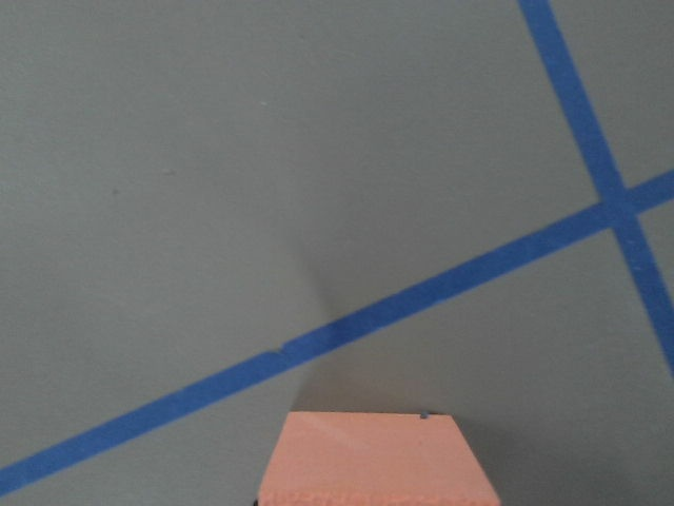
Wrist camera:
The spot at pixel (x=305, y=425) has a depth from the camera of 0.16 m.
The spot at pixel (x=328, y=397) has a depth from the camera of 0.18 m.
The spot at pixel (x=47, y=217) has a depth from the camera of 0.18 m.
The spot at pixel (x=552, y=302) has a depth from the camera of 0.18 m.
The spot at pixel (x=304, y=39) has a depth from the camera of 0.18 m.
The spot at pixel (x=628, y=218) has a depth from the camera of 0.18 m.
